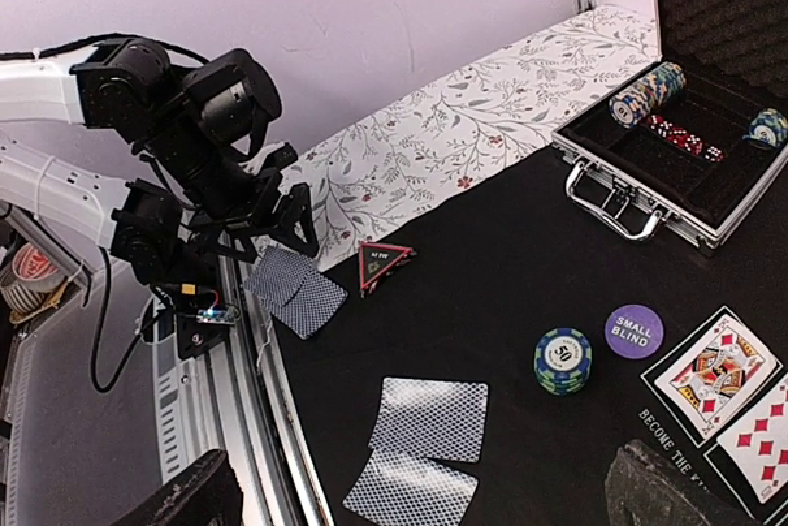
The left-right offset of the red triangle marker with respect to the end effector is 39 millimeters left.
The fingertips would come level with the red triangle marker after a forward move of 324 millimeters.
